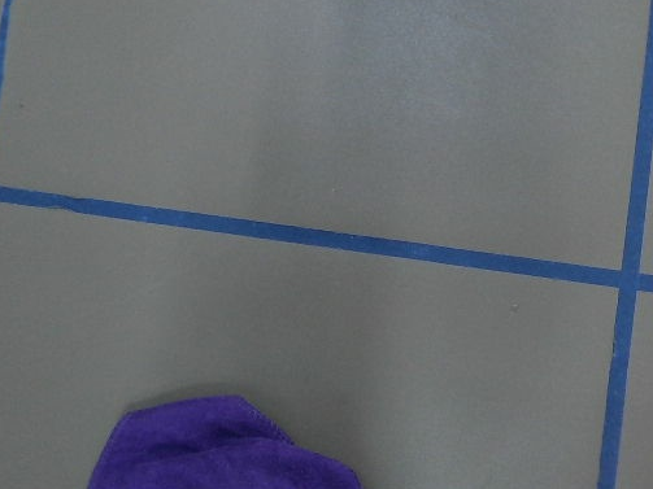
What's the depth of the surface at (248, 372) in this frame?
0.363 meters.
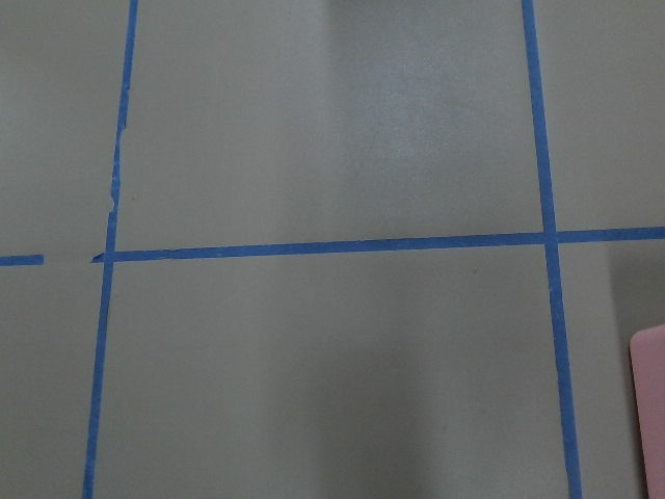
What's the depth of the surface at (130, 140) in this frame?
0.487 meters.
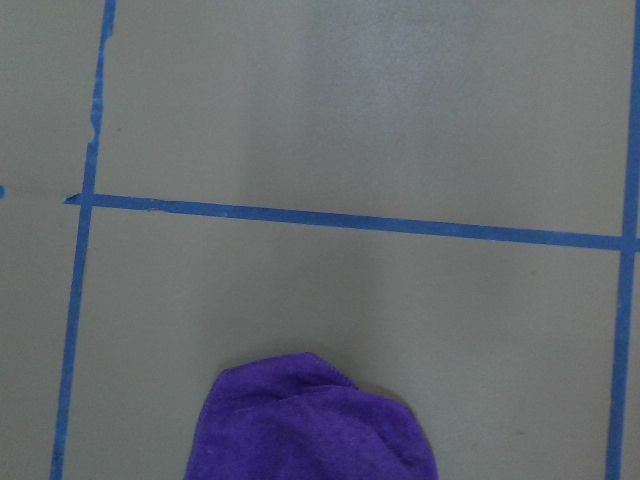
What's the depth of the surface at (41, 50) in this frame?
0.375 meters.
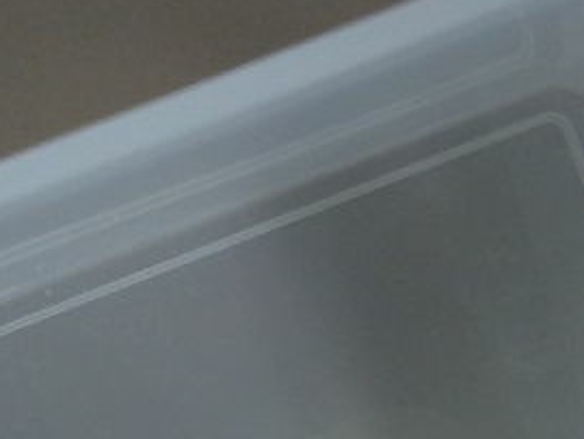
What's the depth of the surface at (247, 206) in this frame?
0.211 meters.
